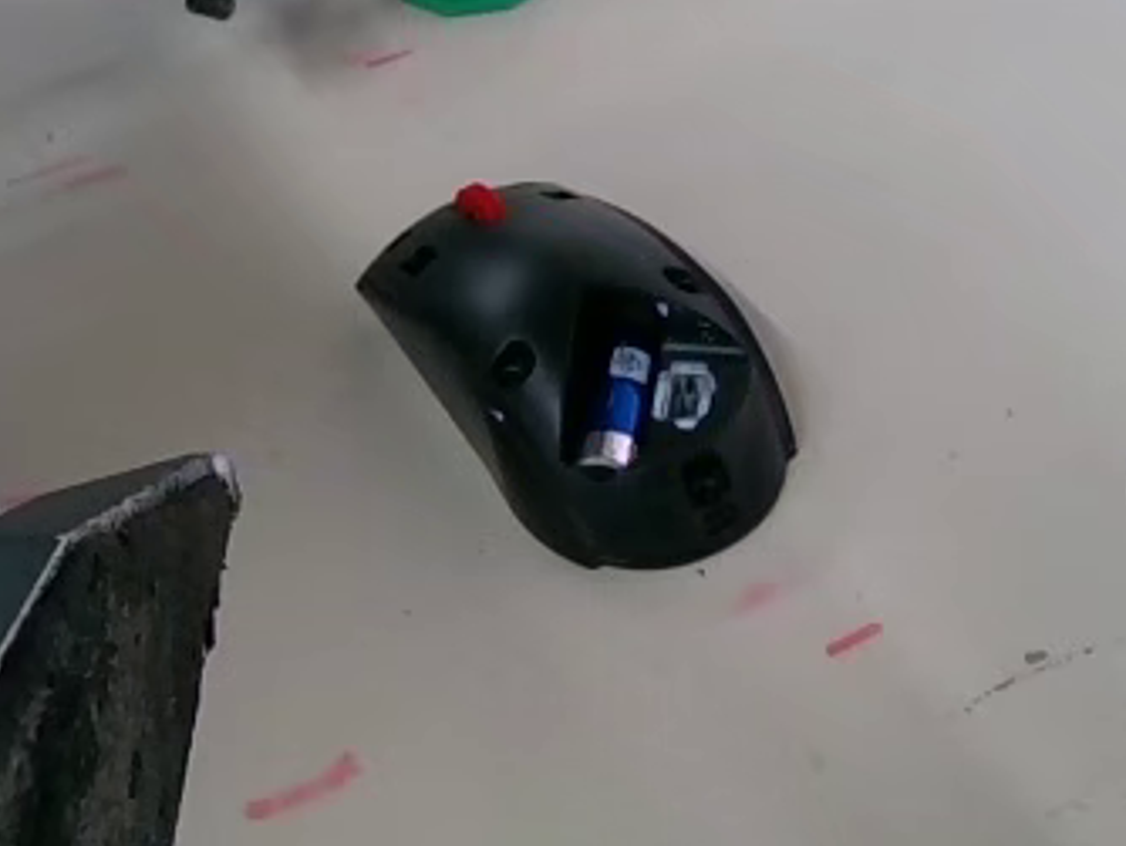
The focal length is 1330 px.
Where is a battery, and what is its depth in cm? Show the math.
Position in the image: (608, 453)
Endpoints: (603, 470), (640, 347)
Size in pixels = sqrt((640 - 603)**2 + (470 - 347)**2) = 128 px
Real size ~ 2.5 cm
Distance = focal length * real size / size in pixels = 1330 * 2.5 / 128 = 26.0 cm
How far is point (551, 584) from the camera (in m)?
0.246
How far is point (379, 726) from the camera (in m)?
0.228
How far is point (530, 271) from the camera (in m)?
0.262
